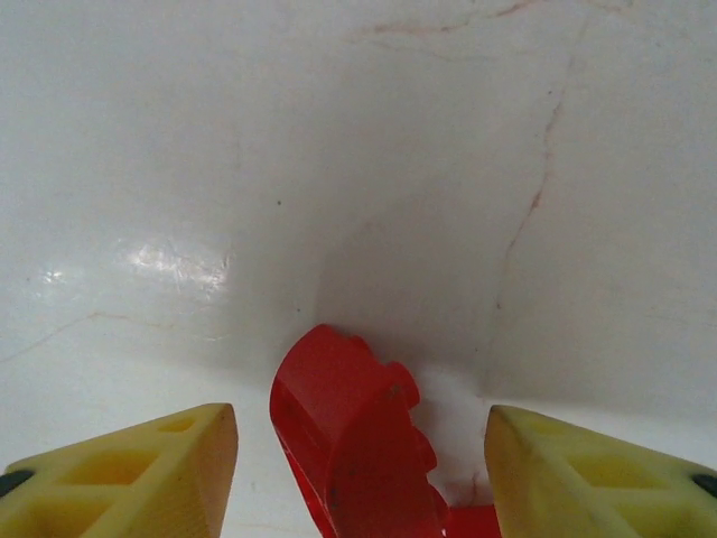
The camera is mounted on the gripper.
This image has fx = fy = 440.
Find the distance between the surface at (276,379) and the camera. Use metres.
0.096 m
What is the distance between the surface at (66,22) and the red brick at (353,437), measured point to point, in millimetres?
92 mm
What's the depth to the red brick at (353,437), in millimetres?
72 mm
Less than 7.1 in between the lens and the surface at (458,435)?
yep
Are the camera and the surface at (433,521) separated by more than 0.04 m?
yep
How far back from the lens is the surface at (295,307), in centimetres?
9.9 cm
